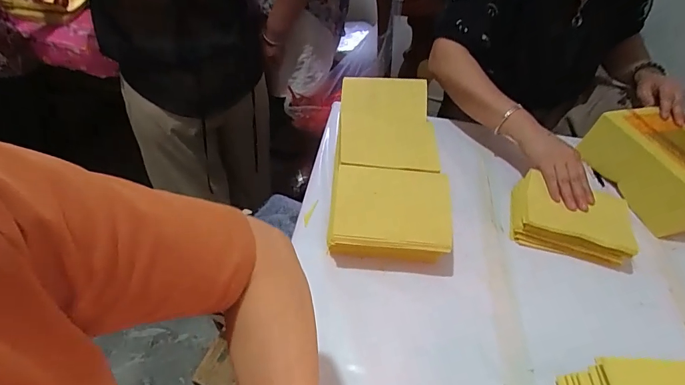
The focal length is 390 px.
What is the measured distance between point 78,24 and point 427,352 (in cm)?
133.3

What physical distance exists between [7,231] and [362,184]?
0.436 meters

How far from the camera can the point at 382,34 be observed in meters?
1.242

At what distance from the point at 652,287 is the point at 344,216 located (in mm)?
482

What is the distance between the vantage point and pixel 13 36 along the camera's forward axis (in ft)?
3.541

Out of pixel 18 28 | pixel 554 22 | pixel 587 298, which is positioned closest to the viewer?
pixel 587 298

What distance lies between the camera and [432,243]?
1.756ft

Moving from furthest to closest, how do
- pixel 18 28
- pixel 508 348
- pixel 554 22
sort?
pixel 18 28 > pixel 554 22 > pixel 508 348

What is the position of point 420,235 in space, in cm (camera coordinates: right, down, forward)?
(10.7, 5.9, 53.6)

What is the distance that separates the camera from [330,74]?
1396 millimetres

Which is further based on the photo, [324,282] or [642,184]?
[642,184]

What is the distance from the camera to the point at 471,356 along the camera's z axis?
0.502 meters

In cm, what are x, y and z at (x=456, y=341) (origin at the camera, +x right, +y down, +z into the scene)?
(15.0, 19.5, 51.3)

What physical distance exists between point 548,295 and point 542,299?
13 mm

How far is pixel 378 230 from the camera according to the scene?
1.748 ft

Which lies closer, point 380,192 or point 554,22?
point 380,192

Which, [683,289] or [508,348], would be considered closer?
[508,348]

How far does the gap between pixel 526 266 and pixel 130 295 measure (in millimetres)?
557

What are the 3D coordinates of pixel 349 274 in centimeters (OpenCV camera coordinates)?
(1.0, 12.0, 57.5)

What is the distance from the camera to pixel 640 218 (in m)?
0.686

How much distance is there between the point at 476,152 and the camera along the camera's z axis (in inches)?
30.42

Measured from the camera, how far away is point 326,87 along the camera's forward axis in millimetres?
1387

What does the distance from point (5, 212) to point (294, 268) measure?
0.187 metres
